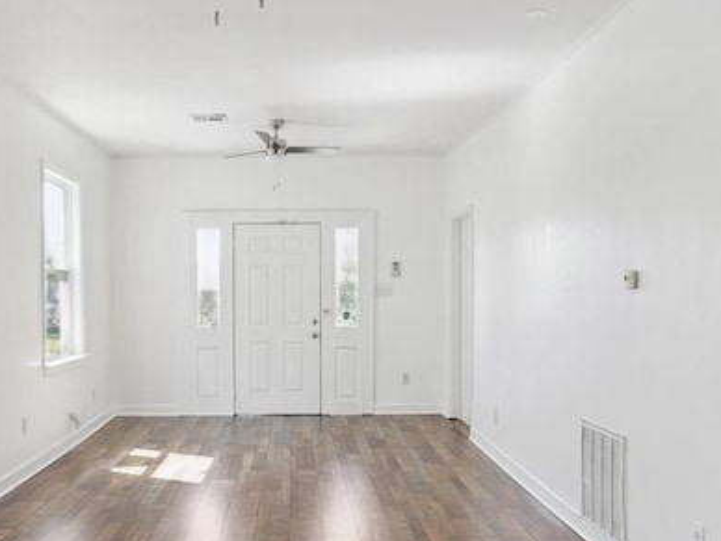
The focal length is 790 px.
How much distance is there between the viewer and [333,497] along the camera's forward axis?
4.82 meters

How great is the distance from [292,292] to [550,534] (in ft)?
14.6

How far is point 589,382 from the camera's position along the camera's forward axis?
4211 mm

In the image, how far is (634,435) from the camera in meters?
3.68

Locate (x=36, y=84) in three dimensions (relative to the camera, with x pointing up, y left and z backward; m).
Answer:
(1.21, 2.11, -5.09)

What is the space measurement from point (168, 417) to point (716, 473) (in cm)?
587

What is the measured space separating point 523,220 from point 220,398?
3.93m

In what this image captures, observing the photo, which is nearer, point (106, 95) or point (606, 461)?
point (606, 461)

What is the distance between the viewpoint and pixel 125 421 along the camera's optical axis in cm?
757

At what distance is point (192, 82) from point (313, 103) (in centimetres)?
99

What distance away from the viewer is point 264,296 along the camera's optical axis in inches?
319

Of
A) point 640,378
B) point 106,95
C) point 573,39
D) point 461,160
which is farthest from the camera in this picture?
point 461,160

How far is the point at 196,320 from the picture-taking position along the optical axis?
8.00 metres

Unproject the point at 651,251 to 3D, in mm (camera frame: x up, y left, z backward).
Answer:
(75, -1248, -3577)

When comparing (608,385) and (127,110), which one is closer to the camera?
(608,385)

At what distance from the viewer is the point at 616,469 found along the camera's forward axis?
151 inches

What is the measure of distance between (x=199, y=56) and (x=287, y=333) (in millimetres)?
4037

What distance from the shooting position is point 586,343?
4274 mm

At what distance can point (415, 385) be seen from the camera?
27.0ft

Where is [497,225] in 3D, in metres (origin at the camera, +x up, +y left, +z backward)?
(0.33, -1.03, -6.22)

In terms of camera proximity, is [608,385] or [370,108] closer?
[608,385]

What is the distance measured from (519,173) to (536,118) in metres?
0.48

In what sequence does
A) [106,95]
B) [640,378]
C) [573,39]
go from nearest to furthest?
[640,378] < [573,39] < [106,95]
